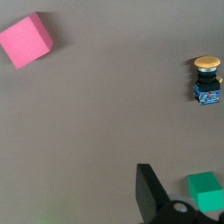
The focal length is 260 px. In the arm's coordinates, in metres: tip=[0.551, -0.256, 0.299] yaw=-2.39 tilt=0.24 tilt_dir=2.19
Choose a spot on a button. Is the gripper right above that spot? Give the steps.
Button: at (206, 80)
Where the gripper would land: (75, 58)
Offset right in the picture ≈ 0.219 m
Offset up in the picture ≈ -0.034 m
Picture right, in the arm's axes = (cos(yaw), sin(yaw)) = (cos(-2.39), sin(-2.39)) = (-0.731, -0.683)
Picture up, in the arm's axes = (-sin(yaw), cos(yaw)) = (0.683, -0.731)
Move = offset right × picture right + offset up × picture up = 0.219 × (-0.731, -0.683) + (-0.034) × (0.683, -0.731) = (-0.183, -0.125) m
New position = tip + move = (0.551, -0.256) + (-0.183, -0.125) = (0.368, -0.381) m
Distance to move = √((-0.183)² + (-0.125)²) = 0.222 m
Lined up (within 0.02 m)? 0.222 ≥ 0.02, so no
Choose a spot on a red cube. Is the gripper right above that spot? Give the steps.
Red cube: at (25, 40)
Where the gripper would land: (75, 58)
Offset right in the picture ≈ -0.071 m
Offset up in the picture ≈ 0.044 m
Picture right, in the arm's axes = (cos(yaw), sin(yaw)) = (cos(-2.39), sin(-2.39)) = (-0.731, -0.683)
Picture up, in the arm's axes = (-sin(yaw), cos(yaw)) = (0.683, -0.731)
Move = offset right × picture right + offset up × picture up = -0.071 × (-0.731, -0.683) + 0.044 × (0.683, -0.731) = (0.082, 0.016) m
New position = tip + move = (0.551, -0.256) + (0.082, 0.016) = (0.633, -0.240) m
Distance to move = √(0.082² + 0.016²) = 0.084 m
Lined up (within 0.02 m)? 0.084 ≥ 0.02, so no
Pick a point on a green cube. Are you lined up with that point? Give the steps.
Green cube: at (206, 191)
Where the gripper would land: (75, 58)
Offset right in the picture ≈ 0.243 m
Offset up in the picture ≈ -0.250 m
Picture right, in the arm's axes = (cos(yaw), sin(yaw)) = (cos(-2.39), sin(-2.39)) = (-0.731, -0.683)
Picture up, in the arm's axes = (-sin(yaw), cos(yaw)) = (0.683, -0.731)
Move = offset right × picture right + offset up × picture up = 0.243 × (-0.731, -0.683) + (-0.250) × (0.683, -0.731) = (-0.348, 0.017) m
New position = tip + move = (0.551, -0.256) + (-0.348, 0.017) = (0.203, -0.239) m
Distance to move = √((-0.348)² + 0.017²) = 0.348 m
Lined up (within 0.02 m)? 0.348 ≥ 0.02, so no
